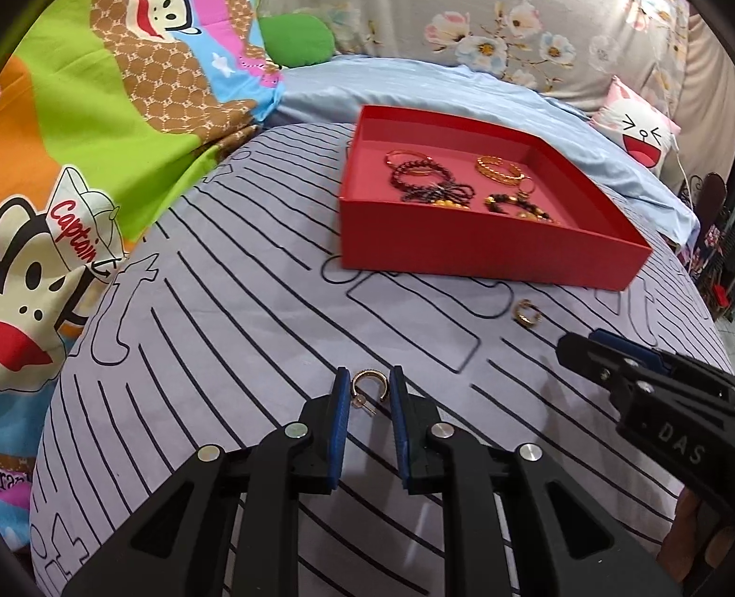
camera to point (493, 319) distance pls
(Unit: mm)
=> I'd estimate 158 millimeters.
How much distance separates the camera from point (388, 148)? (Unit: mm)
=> About 305 millimeters.
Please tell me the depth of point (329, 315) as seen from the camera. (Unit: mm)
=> The depth is 154 millimeters.
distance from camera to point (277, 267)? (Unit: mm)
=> The depth is 174 millimeters.
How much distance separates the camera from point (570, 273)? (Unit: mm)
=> It's roughly 167 millimeters from the lens.
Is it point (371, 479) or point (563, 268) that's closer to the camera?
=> Point (371, 479) is in front.
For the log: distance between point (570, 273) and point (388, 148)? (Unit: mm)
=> Roughly 239 millimeters in a straight line.
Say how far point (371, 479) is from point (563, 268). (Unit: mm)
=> Approximately 173 millimeters.
